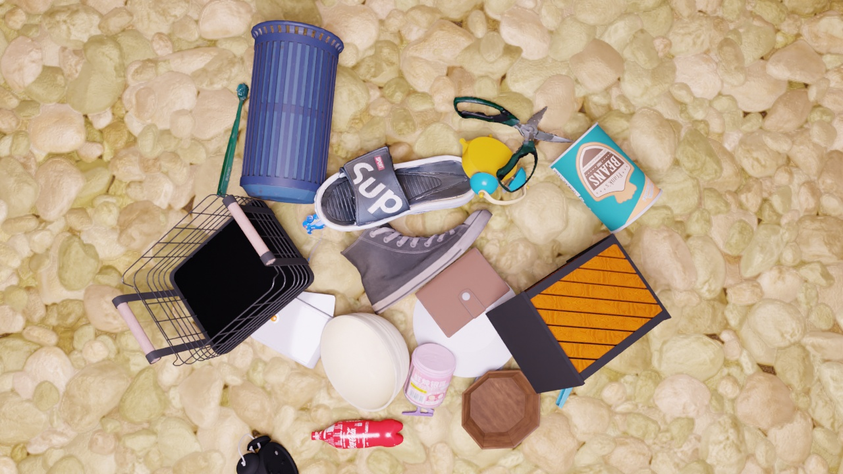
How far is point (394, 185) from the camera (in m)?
0.88
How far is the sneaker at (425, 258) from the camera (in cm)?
93.5
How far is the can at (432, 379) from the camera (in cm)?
91.4
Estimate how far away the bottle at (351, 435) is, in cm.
93.4
